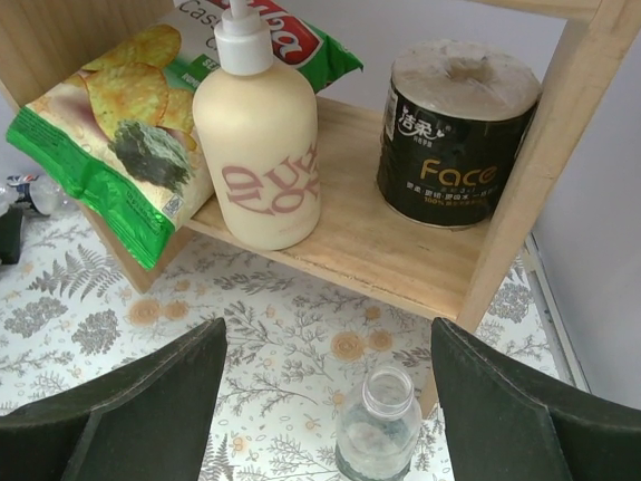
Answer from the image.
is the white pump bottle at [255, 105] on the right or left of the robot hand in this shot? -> Left.
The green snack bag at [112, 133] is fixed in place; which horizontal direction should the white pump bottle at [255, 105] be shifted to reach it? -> Left.
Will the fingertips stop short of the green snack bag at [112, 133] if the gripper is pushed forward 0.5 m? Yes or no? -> No.
